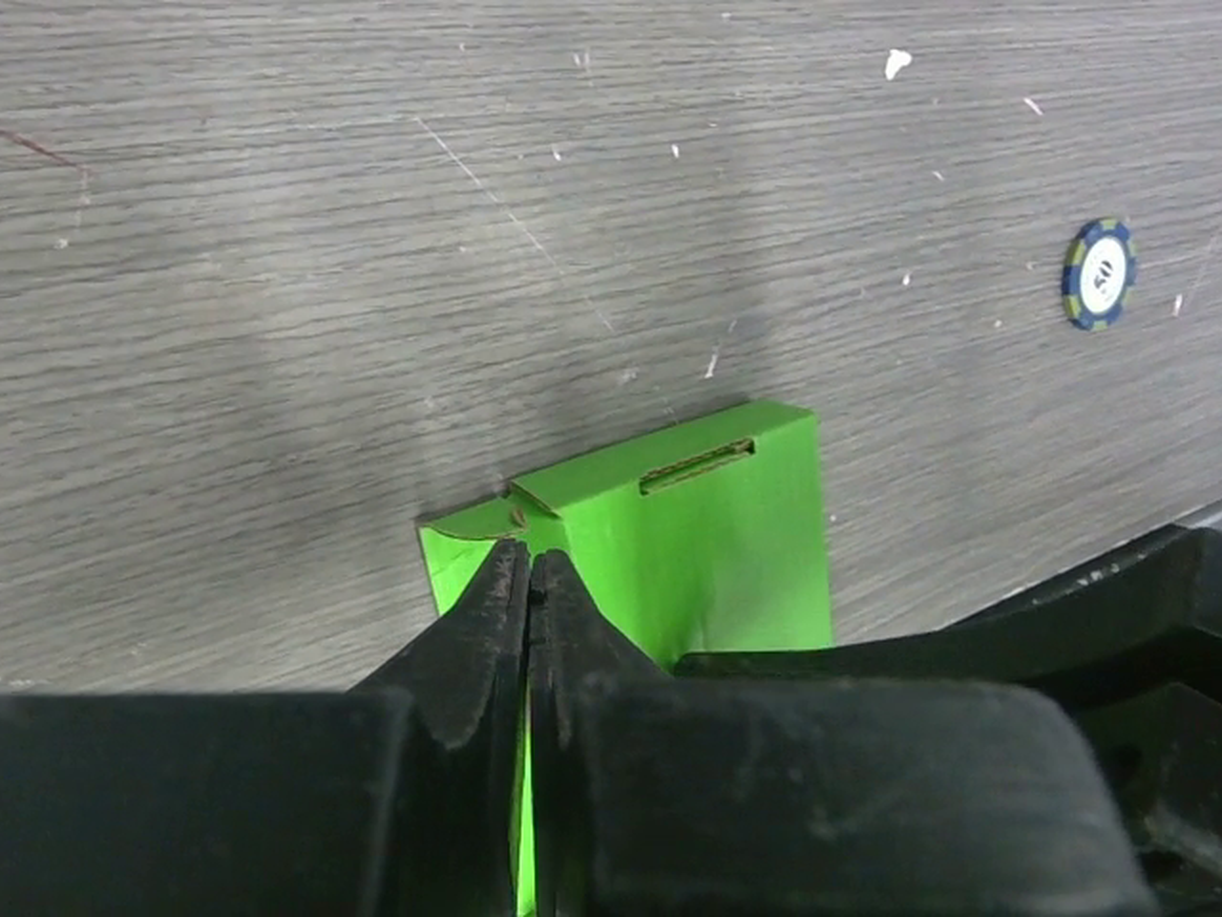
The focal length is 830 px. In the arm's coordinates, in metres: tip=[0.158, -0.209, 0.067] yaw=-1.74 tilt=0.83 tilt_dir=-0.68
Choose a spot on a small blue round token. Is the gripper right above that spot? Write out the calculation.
Small blue round token: pixel (1102, 266)
Where the gripper would land: (416, 503)
Offset right in the picture ≈ 0.259 m
Offset up in the picture ≈ 0.064 m
Picture right, in the arm's axes = (cos(yaw), sin(yaw)) = (cos(-1.74), sin(-1.74)) = (-0.168, -0.986)
Picture up, in the arm's axes = (-sin(yaw), cos(yaw)) = (0.986, -0.168)
Move = offset right × picture right + offset up × picture up = 0.259 × (-0.168, -0.986) + 0.064 × (0.986, -0.168) = (0.020, -0.266) m
New position = tip + move = (0.158, -0.209) + (0.020, -0.266) = (0.178, -0.475) m
Distance to move = √(0.020² + (-0.266)²) = 0.267 m
Lined up (within 0.02 m)? 0.267 ≥ 0.02, so no
